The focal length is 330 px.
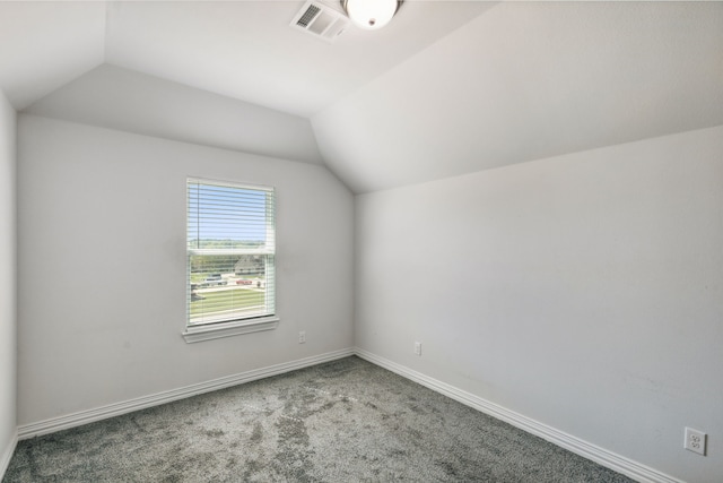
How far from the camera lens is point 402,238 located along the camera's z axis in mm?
3469

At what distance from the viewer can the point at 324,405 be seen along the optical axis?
9.12 ft

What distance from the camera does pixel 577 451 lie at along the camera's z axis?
2156 millimetres

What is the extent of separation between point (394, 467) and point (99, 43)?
3048mm

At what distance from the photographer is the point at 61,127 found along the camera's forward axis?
2.40 metres

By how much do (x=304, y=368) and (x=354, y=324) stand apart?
0.80m

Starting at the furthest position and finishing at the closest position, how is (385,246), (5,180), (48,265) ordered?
(385,246)
(48,265)
(5,180)

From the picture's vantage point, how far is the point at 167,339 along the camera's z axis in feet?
9.29

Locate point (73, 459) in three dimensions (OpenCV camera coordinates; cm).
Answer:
(-178, 135, 207)

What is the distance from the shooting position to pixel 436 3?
5.45 ft

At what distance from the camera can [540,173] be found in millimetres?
2395

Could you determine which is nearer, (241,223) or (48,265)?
(48,265)

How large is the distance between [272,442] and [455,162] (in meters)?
2.51

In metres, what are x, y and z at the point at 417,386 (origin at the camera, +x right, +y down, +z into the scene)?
(0.53, 1.37, 3.17)

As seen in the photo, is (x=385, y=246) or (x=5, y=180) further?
(x=385, y=246)

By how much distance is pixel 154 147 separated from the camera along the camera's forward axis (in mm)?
2768

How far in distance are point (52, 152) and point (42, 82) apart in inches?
21.4

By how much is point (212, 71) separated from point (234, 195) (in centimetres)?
118

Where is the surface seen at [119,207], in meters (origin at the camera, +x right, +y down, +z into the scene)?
(-1.90, -0.27, 2.61)

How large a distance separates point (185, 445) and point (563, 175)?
123 inches

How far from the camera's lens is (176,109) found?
2.63 meters

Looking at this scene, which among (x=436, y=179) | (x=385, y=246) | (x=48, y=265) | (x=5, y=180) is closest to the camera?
(x=5, y=180)
